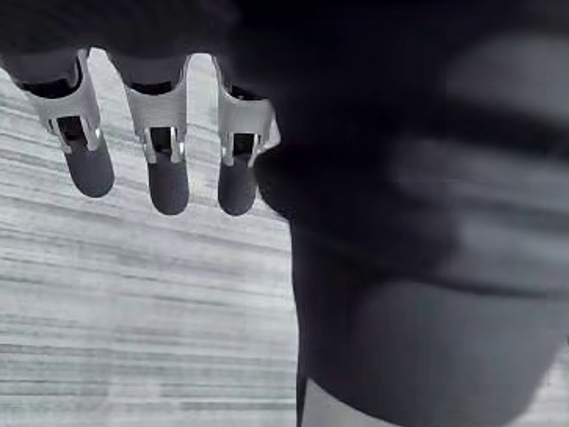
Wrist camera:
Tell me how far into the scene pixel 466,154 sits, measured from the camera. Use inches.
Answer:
About 2.3 inches
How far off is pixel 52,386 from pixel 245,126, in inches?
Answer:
About 19.9 inches
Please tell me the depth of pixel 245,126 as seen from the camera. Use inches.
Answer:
About 5.5 inches
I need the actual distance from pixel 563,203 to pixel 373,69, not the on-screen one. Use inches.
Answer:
About 1.1 inches
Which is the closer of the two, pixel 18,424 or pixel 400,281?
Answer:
Pixel 400,281
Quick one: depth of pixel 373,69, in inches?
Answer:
About 2.2 inches
